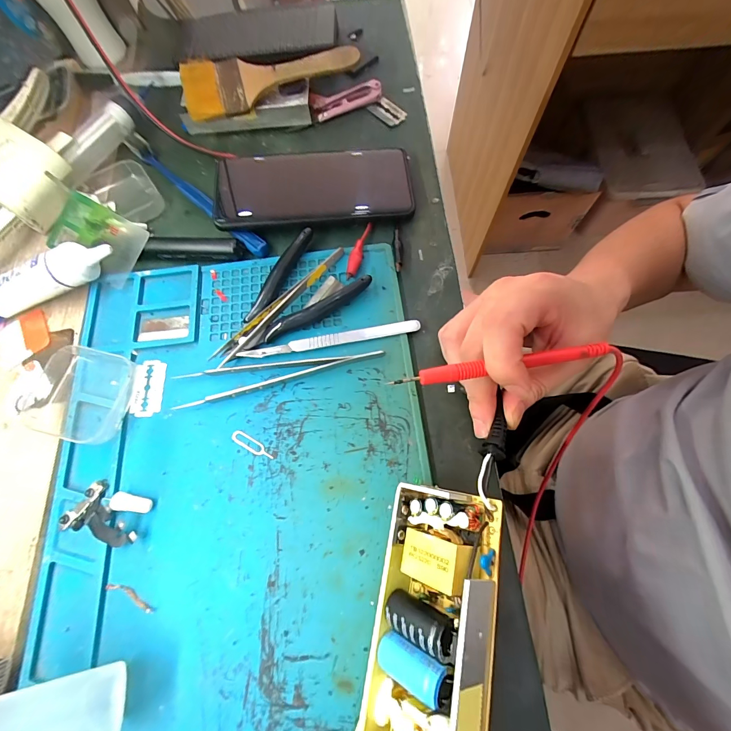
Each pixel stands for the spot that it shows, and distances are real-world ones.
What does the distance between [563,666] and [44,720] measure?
0.43m

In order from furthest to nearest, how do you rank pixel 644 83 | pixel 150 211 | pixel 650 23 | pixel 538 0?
1. pixel 644 83
2. pixel 538 0
3. pixel 650 23
4. pixel 150 211

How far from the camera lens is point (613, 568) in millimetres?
287

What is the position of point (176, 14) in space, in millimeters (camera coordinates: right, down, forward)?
(-221, -411, 396)

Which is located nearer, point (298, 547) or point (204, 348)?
point (298, 547)

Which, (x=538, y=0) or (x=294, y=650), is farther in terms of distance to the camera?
(x=538, y=0)

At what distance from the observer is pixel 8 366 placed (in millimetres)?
264

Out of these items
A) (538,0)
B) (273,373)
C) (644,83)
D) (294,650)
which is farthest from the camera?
(644,83)

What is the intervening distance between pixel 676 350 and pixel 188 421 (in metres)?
0.73

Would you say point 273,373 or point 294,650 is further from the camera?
point 273,373

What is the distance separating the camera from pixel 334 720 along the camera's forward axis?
0.18 m

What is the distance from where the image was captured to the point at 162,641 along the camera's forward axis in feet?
0.66

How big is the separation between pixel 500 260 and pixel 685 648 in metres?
1.12

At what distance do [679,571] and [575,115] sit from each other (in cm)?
137.6

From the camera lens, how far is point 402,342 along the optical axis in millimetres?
253

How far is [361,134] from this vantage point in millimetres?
331

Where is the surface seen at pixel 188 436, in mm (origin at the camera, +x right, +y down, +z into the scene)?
(-124, 50, 238)

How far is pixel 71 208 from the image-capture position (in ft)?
0.94

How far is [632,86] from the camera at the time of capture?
107.8 centimetres

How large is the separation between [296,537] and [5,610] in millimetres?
188

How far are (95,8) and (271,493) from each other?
1.713ft

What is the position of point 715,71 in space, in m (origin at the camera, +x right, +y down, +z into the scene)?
(0.857, -0.719, 0.829)

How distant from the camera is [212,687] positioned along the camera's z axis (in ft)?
0.63
